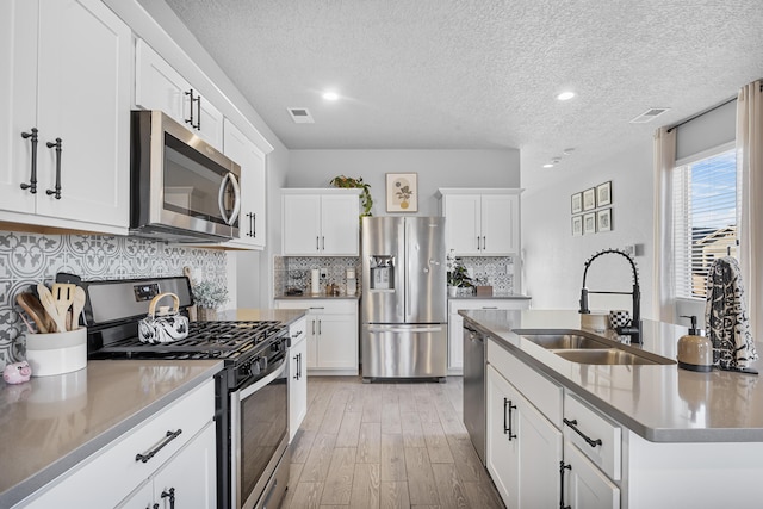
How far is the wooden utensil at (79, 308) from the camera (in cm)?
138.3
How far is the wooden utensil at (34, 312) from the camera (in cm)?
132.4
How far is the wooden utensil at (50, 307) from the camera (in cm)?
129.2
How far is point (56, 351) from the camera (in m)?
1.261
